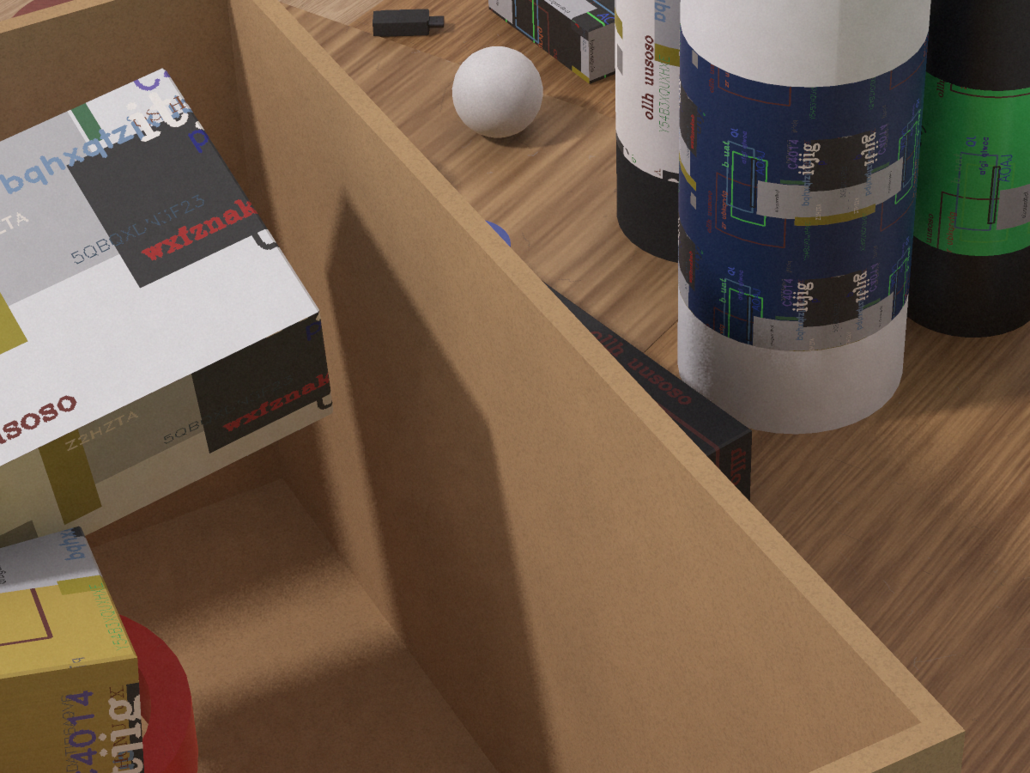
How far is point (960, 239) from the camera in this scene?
40.05 inches

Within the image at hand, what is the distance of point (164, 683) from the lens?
81.3 cm

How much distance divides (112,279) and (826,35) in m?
0.280

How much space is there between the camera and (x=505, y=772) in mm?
861

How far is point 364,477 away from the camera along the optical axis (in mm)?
895

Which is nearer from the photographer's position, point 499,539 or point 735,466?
point 499,539

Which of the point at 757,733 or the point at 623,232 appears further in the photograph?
the point at 623,232

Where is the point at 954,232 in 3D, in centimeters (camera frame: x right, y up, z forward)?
(16.9, 5.9, 101.6)

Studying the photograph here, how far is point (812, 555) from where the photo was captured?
0.950m

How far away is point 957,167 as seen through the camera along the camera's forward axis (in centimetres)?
99.8

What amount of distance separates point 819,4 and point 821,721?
331 mm

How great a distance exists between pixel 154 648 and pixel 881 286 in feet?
1.023

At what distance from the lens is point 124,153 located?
0.763m

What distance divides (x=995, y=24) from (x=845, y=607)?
1.322ft

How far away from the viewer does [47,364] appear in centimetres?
72.7

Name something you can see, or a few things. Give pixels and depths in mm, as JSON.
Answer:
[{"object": "plug", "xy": [404, 22], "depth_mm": 1231}]

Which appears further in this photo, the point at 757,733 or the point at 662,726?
the point at 662,726

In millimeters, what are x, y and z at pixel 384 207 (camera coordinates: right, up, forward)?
(-39, 53, 787)
